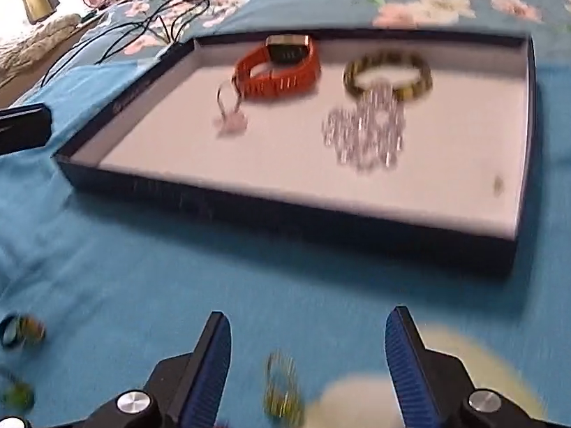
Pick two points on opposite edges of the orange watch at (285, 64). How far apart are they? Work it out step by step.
Actual size ≈ 6.5 cm
Endpoints: (233, 77), (317, 57)
Size in the image = √((317 − 233)² + (77 − 57)²) = 86 px
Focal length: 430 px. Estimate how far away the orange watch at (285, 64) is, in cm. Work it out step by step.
Depth = focal length × actual size ÷ size in the image = 430 × 6.5 ÷ 86 = 32.5 cm
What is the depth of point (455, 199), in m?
0.20
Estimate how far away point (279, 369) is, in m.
0.16
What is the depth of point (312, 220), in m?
0.18
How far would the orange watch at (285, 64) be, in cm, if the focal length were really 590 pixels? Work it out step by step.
Depth = focal length × actual size ÷ size in the image = 590 × 6.5 ÷ 86 = 44.6 cm
